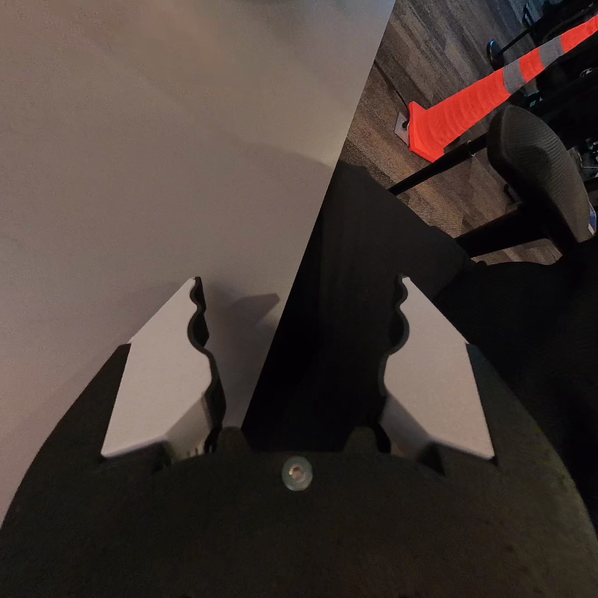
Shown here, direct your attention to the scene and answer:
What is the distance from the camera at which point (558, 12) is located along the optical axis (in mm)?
2270

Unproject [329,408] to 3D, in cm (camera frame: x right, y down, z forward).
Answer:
(2.5, 9.1, 20.7)

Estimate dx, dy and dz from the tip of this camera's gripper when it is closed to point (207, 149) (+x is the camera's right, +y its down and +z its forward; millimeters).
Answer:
(-64, -88, 22)

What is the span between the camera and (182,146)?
0.17 m

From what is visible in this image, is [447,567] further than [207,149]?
No

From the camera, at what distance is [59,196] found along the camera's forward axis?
5.21 inches

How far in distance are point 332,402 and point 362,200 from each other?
204mm

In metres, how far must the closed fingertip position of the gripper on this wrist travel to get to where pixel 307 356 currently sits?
0.08

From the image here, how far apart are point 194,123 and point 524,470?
0.23 m

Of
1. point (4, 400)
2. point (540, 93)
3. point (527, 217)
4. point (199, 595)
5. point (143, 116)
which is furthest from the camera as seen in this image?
point (540, 93)

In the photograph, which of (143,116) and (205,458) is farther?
(143,116)

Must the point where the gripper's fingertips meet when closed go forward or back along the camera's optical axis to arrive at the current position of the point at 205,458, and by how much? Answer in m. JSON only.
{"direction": "back", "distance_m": 0.100}

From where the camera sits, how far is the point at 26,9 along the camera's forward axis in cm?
13.2

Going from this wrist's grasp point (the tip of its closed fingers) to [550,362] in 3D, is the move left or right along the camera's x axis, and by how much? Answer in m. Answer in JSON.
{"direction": "right", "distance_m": 0.171}

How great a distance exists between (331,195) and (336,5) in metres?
0.19

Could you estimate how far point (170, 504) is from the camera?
45 millimetres

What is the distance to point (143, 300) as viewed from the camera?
0.15 metres

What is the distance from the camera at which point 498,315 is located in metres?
0.22

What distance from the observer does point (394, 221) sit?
0.28 meters

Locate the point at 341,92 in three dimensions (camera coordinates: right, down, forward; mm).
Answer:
(41, -199, 242)

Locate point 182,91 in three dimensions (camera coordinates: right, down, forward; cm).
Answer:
(-7.8, -13.9, 16.8)

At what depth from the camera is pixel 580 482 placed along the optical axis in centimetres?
14.5

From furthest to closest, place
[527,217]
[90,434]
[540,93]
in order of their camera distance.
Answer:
[540,93], [527,217], [90,434]

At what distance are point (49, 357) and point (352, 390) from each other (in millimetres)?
202

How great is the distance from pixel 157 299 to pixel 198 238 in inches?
1.83

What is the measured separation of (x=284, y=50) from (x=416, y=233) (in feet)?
0.72

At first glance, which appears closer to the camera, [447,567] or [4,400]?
[447,567]
